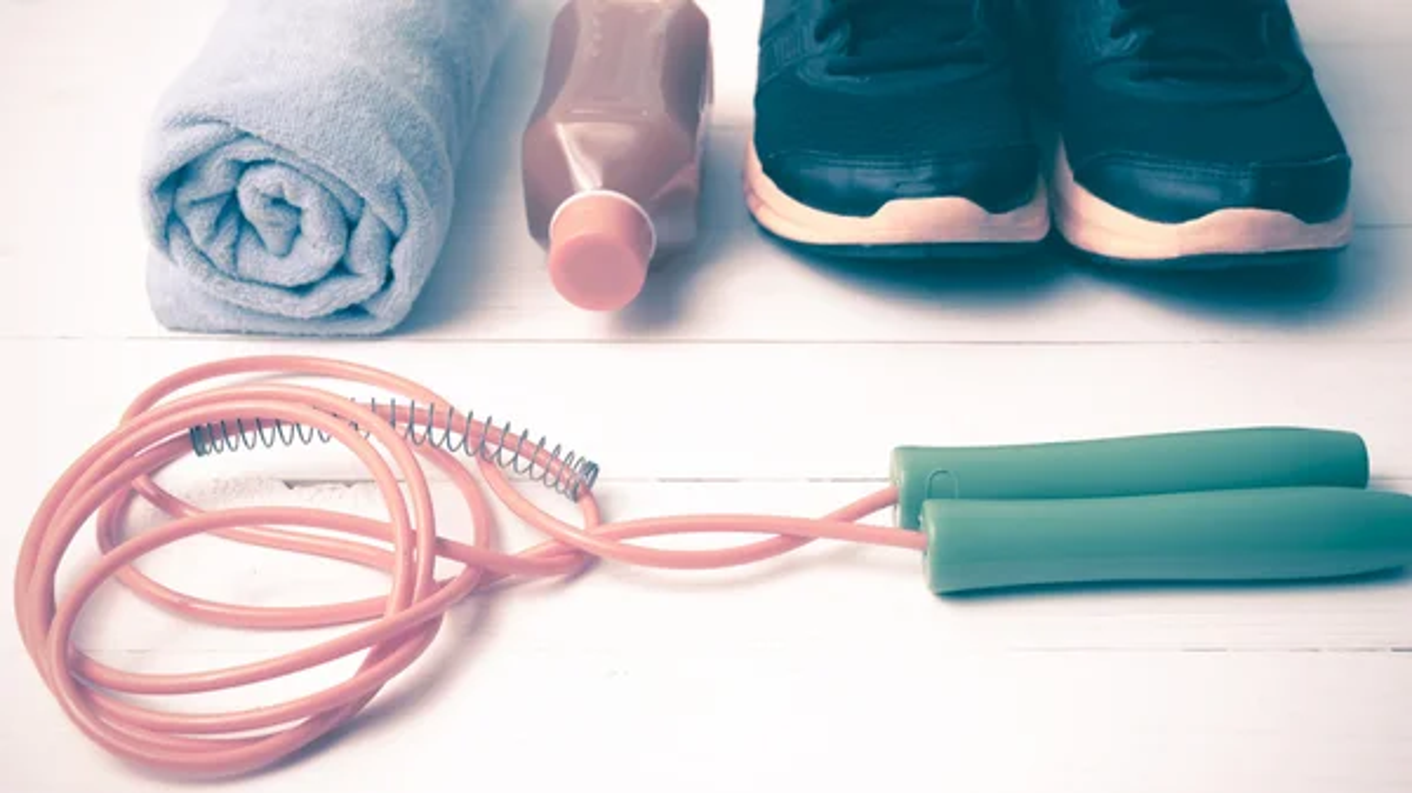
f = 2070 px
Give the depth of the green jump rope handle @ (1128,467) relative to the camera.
It's about 63.7 cm away.
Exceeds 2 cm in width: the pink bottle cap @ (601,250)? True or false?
True
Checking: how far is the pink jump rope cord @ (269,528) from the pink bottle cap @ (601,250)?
Estimated: 14.2 cm.
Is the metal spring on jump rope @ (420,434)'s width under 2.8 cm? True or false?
True
